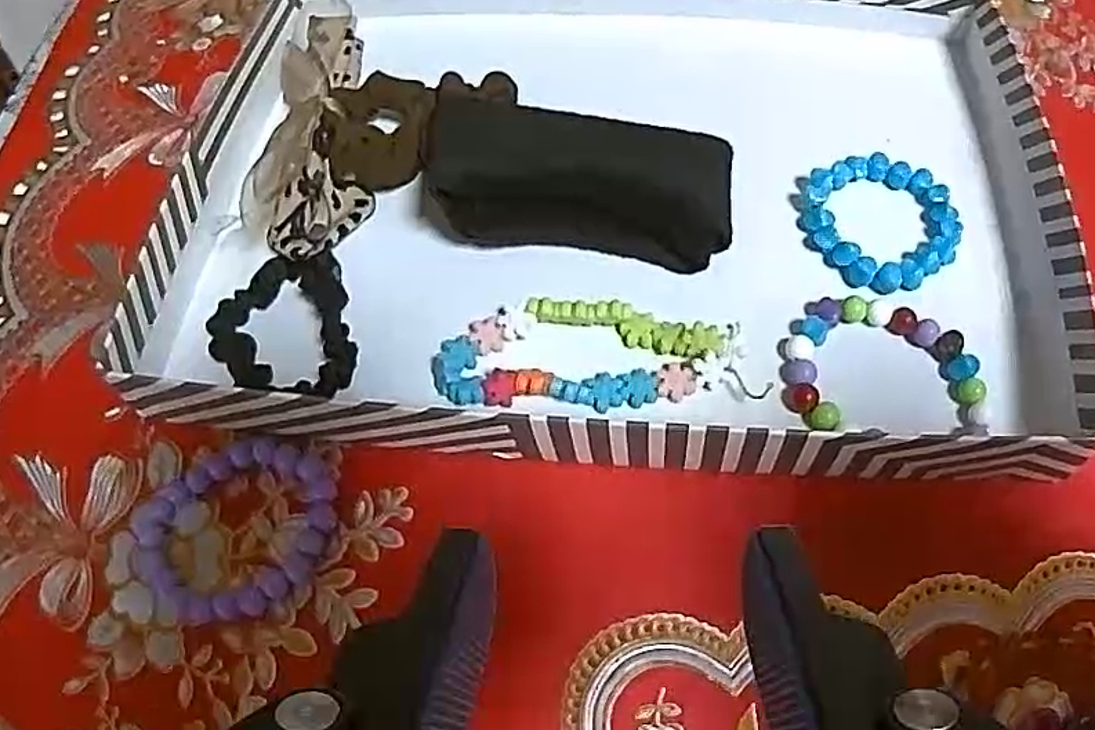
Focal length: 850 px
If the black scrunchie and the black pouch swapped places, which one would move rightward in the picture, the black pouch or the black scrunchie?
the black scrunchie
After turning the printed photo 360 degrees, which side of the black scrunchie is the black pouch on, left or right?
right
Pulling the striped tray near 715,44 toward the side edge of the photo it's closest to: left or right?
right
